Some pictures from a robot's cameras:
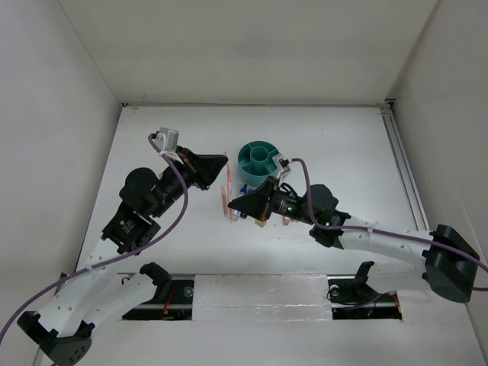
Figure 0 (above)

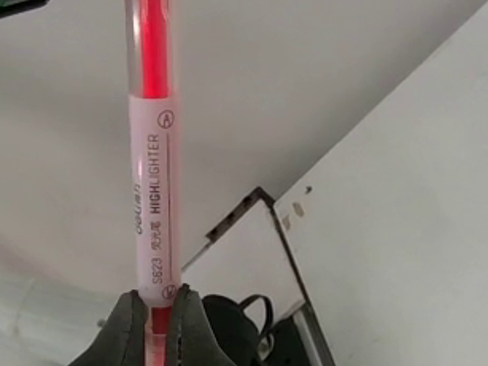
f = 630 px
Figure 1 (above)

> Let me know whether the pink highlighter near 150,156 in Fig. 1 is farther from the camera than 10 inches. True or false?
False
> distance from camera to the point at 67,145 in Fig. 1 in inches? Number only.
26.9
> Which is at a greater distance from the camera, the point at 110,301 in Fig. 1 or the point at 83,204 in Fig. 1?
point at 83,204 in Fig. 1
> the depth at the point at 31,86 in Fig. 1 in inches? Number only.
25.3
